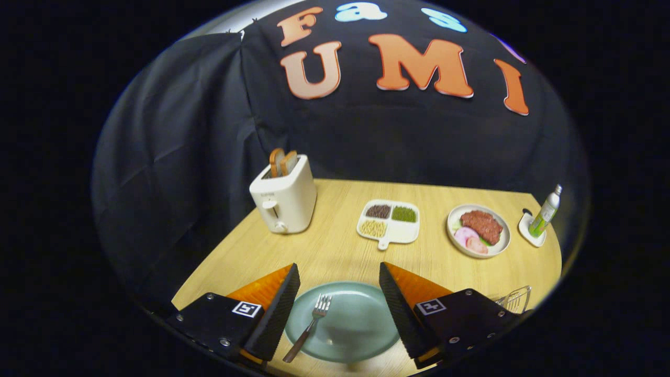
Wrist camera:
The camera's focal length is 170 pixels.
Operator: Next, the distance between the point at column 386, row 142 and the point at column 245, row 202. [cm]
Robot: It comes to 79.5 centimeters.
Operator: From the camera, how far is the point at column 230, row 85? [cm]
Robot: Roughly 56.9 centimeters from the viewpoint.
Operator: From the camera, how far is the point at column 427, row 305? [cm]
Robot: Roughly 6.1 centimeters.
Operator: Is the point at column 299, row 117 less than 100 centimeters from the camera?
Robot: yep
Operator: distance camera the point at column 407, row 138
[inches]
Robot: Approximately 23.3 inches.
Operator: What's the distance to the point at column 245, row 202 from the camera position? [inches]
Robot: Somewhere near 33.8 inches.
